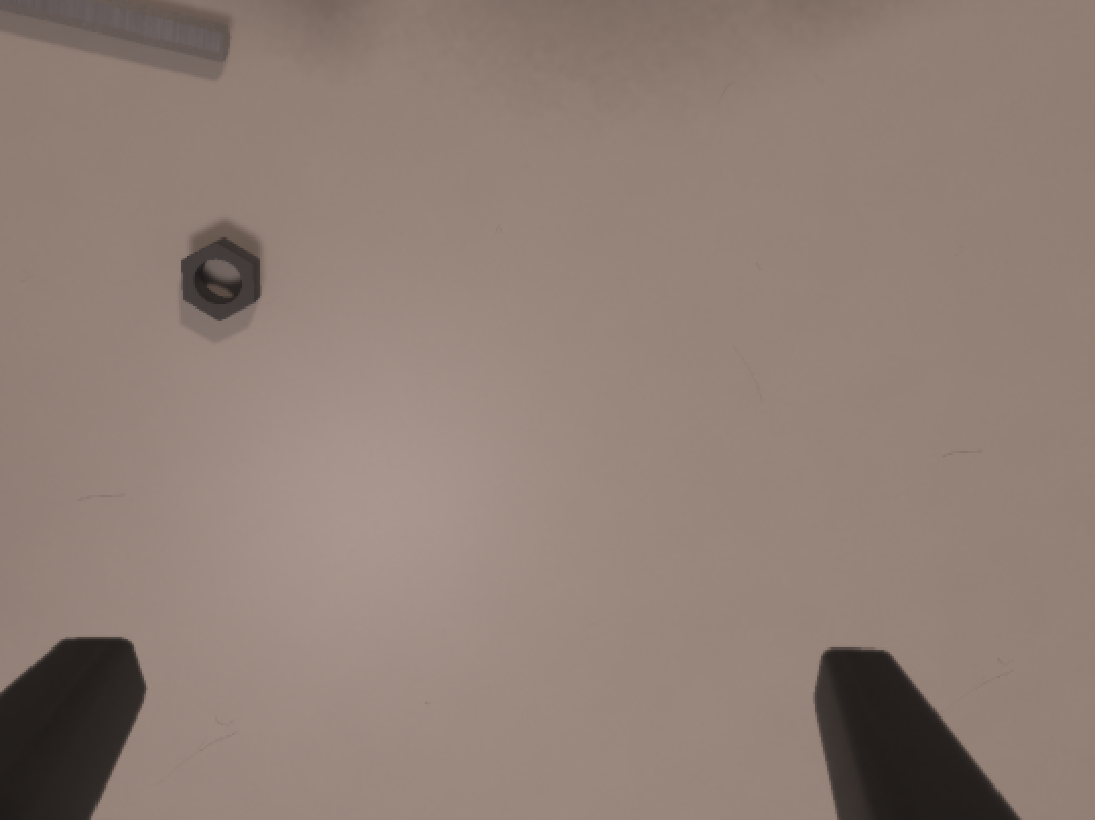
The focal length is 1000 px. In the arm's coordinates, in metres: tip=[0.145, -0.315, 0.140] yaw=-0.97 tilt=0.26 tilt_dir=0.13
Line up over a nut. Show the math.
Nut: at (210, 299)
Where the gripper would land: (473, 352)
Offset right in the picture ≈ -0.050 m
Offset up in the picture ≈ 0.012 m
Picture right, in the arm's axes = (cos(yaw), sin(yaw)) = (cos(-0.97), sin(-0.97)) = (0.565, -0.825)
Picture up, in the arm's axes = (-sin(yaw), cos(yaw)) = (0.825, 0.565)
Move = offset right · picture right + offset up · picture up = -0.050 · (0.565, -0.825) + 0.012 · (0.825, 0.565) = (-0.018, 0.048) m
Target = tip + move = (0.145, -0.315) + (-0.018, 0.048) = (0.127, -0.267) m
Length of the move = √((-0.018)² + 0.048²) = 0.051 m
Lined up before the move (within 0.02 m)? 0.051 ≥ 0.02, so no
